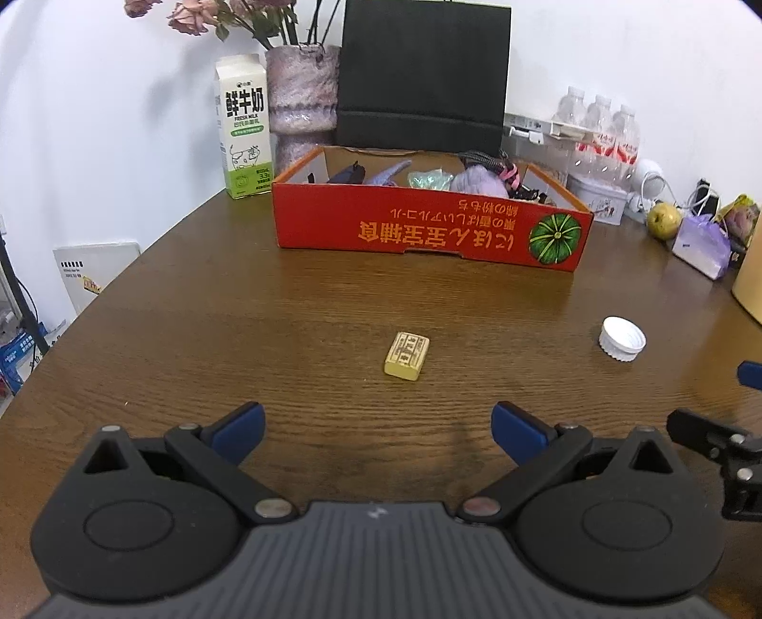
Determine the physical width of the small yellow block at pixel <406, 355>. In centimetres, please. 2.2 centimetres.
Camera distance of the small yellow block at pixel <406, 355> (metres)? 0.219 metres.
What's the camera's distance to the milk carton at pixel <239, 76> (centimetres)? 40.1 centimetres.
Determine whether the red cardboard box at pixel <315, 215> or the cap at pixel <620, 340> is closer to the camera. The cap.
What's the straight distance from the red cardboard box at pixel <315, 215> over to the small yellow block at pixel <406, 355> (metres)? 0.186 metres.
